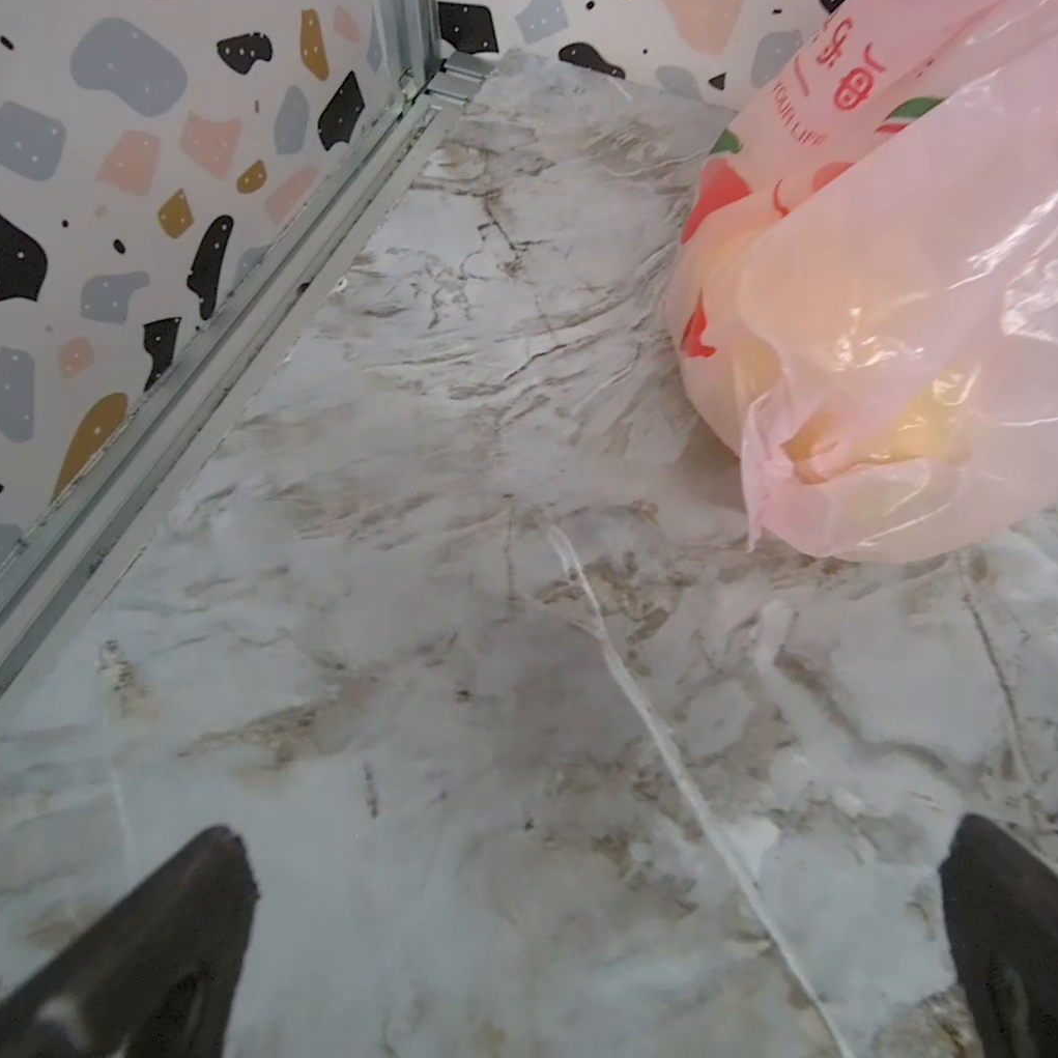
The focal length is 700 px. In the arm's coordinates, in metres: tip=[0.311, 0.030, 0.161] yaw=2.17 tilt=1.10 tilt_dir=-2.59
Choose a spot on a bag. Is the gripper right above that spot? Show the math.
Bag: pixel (1019, 200)
Where the gripper would land: (547, 941)
Offset right in the image ~ 0.118 m
Offset up in the image ~ 0.155 m
Image right, in the arm's axes = (cos(yaw), sin(yaw)) = (cos(2.17), sin(2.17)) = (-0.564, 0.826)
Image up, in the arm's axes = (-sin(yaw), cos(yaw)) = (-0.826, -0.564)
Move = offset right * image right + offset up * image up = 0.118 * (-0.564, 0.826) + 0.155 * (-0.826, -0.564) = (-0.195, 0.010) m
Target = tip + move = (0.311, 0.030) + (-0.195, 0.010) = (0.116, 0.040) m
Distance to move = sqrt((-0.195)**2 + 0.010**2) = 0.195 m
Lined up (within 0.02 m)? 0.195 >= 0.02, so no
